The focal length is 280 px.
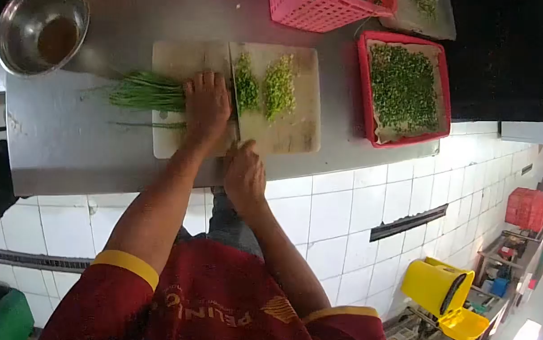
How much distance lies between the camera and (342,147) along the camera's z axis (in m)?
0.65

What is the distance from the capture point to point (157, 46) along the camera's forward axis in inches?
18.18

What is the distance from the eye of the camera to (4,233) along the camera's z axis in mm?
962

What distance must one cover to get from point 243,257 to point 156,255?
16.4 cm

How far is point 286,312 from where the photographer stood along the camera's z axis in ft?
1.05

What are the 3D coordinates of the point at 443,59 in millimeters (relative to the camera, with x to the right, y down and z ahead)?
(559, -308, 687)

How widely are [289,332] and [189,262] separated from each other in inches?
7.47

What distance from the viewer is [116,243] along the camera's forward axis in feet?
0.95

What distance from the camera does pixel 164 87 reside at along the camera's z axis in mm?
471

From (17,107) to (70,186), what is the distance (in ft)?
0.67

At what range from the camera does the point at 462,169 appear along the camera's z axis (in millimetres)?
2311

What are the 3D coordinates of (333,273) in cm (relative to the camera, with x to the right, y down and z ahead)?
(45.5, 70.9, 177.8)

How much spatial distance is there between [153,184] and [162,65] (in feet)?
0.82

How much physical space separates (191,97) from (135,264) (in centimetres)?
30.7

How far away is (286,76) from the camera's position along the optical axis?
553 mm

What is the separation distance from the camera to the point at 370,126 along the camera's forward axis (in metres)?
0.62

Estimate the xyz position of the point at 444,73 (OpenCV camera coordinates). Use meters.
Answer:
(0.567, -0.270, 0.705)

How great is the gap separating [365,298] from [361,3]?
84.70 inches
